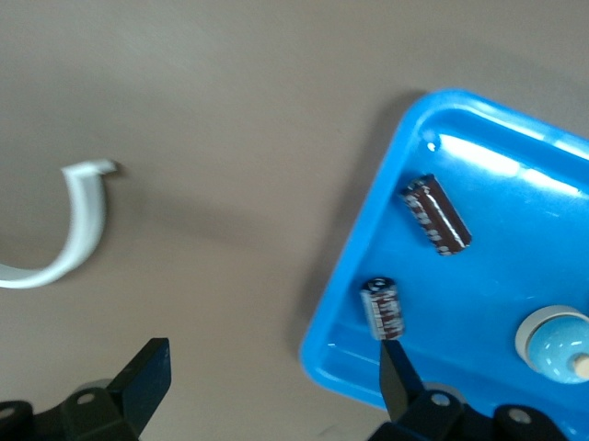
Prompt: Which half, bottom or top, does the short brown cylindrical capacitor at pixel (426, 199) occupy after the frame is given a three-quarter turn anticlockwise?
Response: bottom

Prompt: From which side should air be blown at the tray at pixel (512, 172) to move it toward the photo's middle, left or right?
Response: right

